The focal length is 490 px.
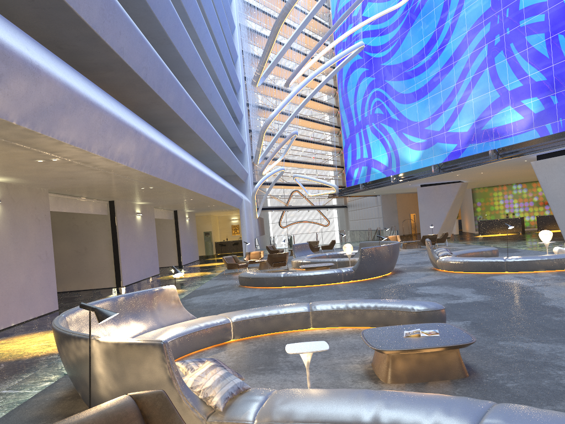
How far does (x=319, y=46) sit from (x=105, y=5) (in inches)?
647

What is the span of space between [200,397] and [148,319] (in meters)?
3.90

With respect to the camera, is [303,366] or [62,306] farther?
[62,306]

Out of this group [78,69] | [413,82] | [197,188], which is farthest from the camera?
[413,82]

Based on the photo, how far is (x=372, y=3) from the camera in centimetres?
3759

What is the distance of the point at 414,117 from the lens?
109 feet

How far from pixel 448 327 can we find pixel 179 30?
49.5 feet

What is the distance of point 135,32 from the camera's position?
11.5 m

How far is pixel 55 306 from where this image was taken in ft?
45.1

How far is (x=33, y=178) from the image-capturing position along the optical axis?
11612 millimetres

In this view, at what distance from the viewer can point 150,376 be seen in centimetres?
378

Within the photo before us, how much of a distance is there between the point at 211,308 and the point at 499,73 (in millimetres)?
21404

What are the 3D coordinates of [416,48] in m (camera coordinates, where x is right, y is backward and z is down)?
(8.88, -32.44, -11.93)

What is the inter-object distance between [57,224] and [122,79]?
7.37 m

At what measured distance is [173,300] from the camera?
26.0ft

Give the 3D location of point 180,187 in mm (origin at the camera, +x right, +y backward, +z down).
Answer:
(-3478, -16709, -1410)

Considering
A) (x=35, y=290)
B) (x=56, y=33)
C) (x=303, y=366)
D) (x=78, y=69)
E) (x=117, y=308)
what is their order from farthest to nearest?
1. (x=78, y=69)
2. (x=35, y=290)
3. (x=56, y=33)
4. (x=117, y=308)
5. (x=303, y=366)

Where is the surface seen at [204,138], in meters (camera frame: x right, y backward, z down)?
(-3.51, -21.98, -4.06)

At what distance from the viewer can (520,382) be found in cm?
493

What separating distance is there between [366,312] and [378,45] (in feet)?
110

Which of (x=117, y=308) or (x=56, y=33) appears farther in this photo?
(x=56, y=33)

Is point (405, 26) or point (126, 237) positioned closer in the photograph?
point (126, 237)

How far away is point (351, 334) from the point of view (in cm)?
768
